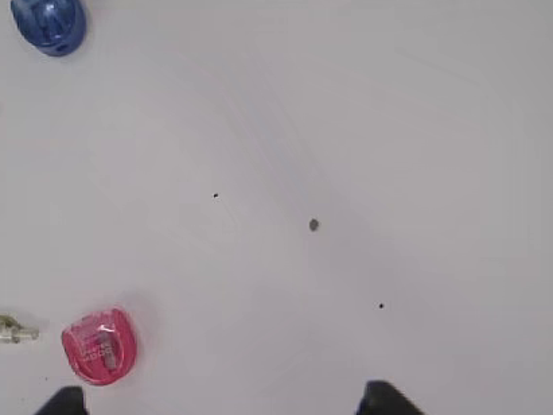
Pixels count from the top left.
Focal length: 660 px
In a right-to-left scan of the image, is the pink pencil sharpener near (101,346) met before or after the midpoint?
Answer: after
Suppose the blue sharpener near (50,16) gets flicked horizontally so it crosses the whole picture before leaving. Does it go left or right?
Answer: right
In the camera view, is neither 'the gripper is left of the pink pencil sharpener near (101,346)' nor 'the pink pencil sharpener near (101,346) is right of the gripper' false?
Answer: no
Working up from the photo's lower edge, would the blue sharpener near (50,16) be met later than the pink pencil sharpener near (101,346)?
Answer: yes
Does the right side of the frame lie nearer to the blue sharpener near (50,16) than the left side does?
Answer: no
